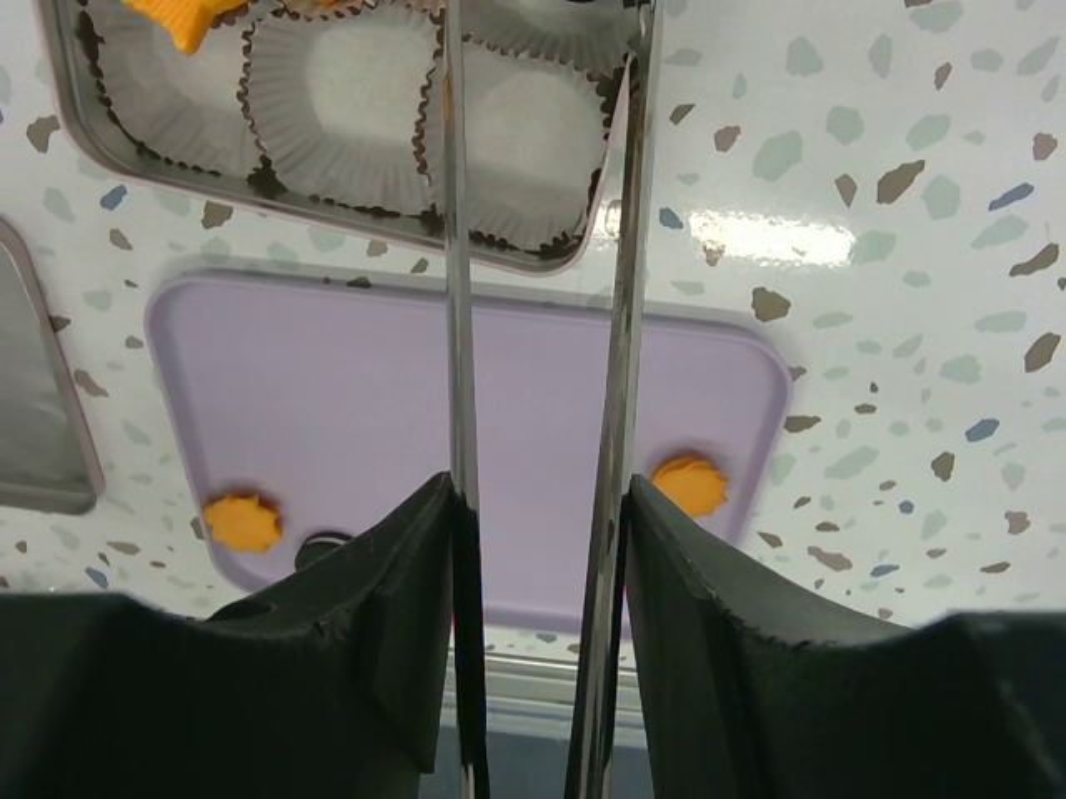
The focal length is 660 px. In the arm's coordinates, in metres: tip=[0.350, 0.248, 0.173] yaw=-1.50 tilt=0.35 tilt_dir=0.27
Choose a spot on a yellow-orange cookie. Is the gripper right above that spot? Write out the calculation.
Yellow-orange cookie: at (690, 478)
Going straight down, the gripper lands at: (570, 261)
Offset right in the picture: about 0.063 m
Offset up in the picture: about -0.105 m
Picture right, in the arm's axes = (cos(yaw), sin(yaw)) = (cos(-1.50), sin(-1.50)) = (0.071, -0.997)
Picture up, in the arm's axes = (-sin(yaw), cos(yaw)) = (0.997, 0.071)
Move = offset right * picture right + offset up * picture up = 0.063 * (0.071, -0.997) + (-0.105) * (0.997, 0.071) = (-0.100, -0.070) m
Target = tip + move = (0.350, 0.248) + (-0.100, -0.070) = (0.250, 0.178) m
Distance to move = sqrt((-0.100)^2 + (-0.070)^2) = 0.122 m
Lined up (within 0.02 m)? 0.122 >= 0.02, so no
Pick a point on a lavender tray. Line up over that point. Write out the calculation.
Lavender tray: at (305, 390)
Going straight down, the gripper lands at: (570, 261)
Offset right in the picture: about -0.134 m
Offset up in the picture: about -0.070 m
Picture right, in the arm's axes = (cos(yaw), sin(yaw)) = (cos(-1.50), sin(-1.50)) = (0.071, -0.997)
Picture up, in the arm's axes = (-sin(yaw), cos(yaw)) = (0.997, 0.071)
Move = offset right * picture right + offset up * picture up = -0.134 * (0.071, -0.997) + (-0.070) * (0.997, 0.071) = (-0.079, 0.129) m
Target = tip + move = (0.350, 0.248) + (-0.079, 0.129) = (0.271, 0.377) m
Distance to move = sqrt((-0.079)^2 + 0.129^2) = 0.151 m
Lined up already (within 0.02 m)? 0.151 >= 0.02, so no
